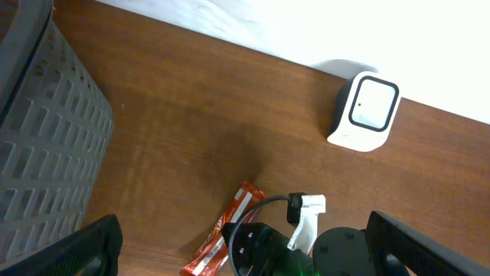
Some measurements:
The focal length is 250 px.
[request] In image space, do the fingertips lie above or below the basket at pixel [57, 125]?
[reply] Below
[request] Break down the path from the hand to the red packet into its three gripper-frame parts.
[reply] 5.9 cm to the left, 28.5 cm down, 21.1 cm forward
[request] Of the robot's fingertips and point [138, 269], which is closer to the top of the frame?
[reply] The robot's fingertips
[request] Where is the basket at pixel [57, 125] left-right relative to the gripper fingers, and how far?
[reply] 19.4 cm to the left
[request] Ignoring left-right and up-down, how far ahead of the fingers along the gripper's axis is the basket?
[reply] Roughly 16.2 cm
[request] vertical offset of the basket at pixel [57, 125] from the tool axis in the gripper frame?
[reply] 2.6 cm down
